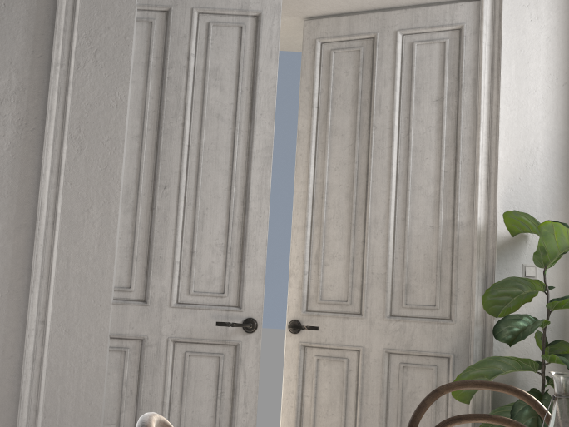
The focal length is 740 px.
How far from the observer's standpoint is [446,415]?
3783mm

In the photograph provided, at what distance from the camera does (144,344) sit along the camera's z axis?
3.80m

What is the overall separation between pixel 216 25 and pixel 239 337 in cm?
169

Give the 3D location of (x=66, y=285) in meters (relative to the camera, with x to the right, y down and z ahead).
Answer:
(-1.13, 0.38, 3.83)

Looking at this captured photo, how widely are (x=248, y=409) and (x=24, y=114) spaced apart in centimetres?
196

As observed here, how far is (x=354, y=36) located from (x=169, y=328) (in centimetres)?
196

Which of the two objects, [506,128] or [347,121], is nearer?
[506,128]

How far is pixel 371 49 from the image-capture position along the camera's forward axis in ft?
14.0

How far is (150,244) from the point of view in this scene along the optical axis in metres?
3.89

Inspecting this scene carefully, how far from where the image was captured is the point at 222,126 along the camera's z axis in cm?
397

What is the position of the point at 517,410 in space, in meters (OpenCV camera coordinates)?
(1.03, 0.87, 3.22)

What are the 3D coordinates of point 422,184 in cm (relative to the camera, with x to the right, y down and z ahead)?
(75, -16, 402)

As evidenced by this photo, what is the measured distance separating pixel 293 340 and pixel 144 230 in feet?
3.42

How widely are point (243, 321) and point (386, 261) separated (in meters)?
0.85

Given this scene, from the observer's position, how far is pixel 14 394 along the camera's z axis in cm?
375

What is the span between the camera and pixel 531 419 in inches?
125

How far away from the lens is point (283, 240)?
148 feet

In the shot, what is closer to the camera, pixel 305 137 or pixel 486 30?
pixel 486 30

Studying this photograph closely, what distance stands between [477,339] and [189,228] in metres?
1.60

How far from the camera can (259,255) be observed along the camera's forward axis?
12.7 ft
